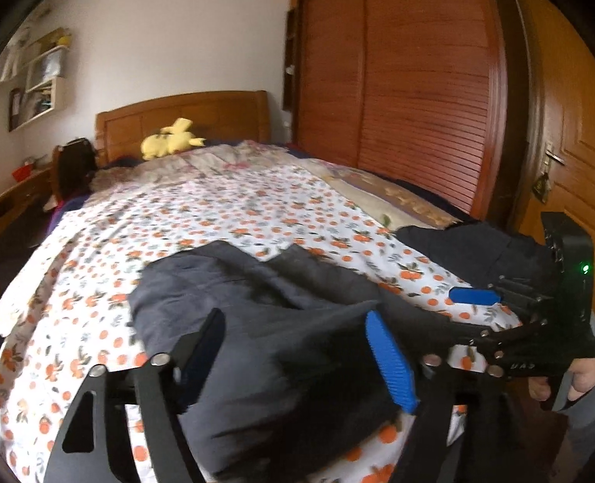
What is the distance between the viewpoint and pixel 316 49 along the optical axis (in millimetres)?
1225

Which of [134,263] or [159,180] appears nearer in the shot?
[134,263]

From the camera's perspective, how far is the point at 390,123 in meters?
0.92

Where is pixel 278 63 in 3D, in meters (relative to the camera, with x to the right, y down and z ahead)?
(-0.171, -1.655, 1.744)

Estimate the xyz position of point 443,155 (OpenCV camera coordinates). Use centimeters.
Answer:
(55.0, -32.9, 72.9)

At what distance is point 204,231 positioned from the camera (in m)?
0.59

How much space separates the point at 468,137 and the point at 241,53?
6.339 ft

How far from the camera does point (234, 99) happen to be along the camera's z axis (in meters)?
1.69

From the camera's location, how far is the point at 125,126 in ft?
4.38

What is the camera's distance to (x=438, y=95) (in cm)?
65.9

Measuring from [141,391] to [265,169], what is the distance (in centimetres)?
117.3

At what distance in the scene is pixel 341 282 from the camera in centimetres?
35.9

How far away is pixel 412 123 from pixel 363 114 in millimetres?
320

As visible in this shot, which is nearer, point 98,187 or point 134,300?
point 134,300

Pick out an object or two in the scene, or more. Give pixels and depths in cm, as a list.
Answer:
- bed (260,207): 73.1 cm
- dark garment (236,338): 16.7 cm
- yellow plush toy (171,142): 142.0 cm
- slatted wooden wardrobe (406,92): 78.0 cm

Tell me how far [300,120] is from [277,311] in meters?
1.75

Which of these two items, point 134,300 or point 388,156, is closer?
point 134,300

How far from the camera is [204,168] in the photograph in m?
1.28
